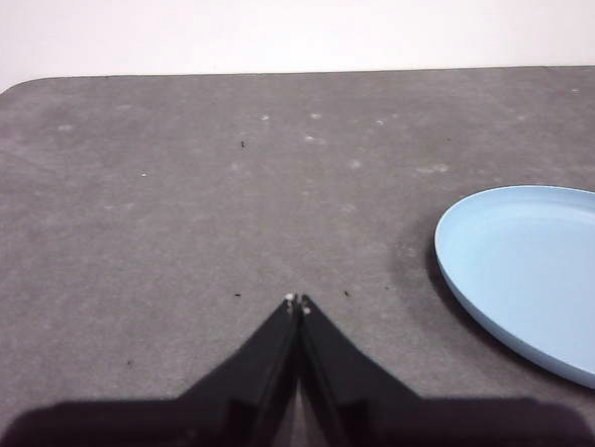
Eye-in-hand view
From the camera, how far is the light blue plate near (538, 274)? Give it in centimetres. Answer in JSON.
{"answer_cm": 32.5}
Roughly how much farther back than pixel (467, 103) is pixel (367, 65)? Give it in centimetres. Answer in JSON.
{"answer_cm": 12.5}
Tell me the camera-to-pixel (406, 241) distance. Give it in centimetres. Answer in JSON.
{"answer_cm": 36.7}
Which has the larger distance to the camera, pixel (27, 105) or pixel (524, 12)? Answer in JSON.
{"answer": "pixel (524, 12)"}
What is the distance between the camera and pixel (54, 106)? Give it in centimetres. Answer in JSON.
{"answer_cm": 60.8}
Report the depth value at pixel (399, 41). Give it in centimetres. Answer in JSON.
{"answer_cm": 74.3}
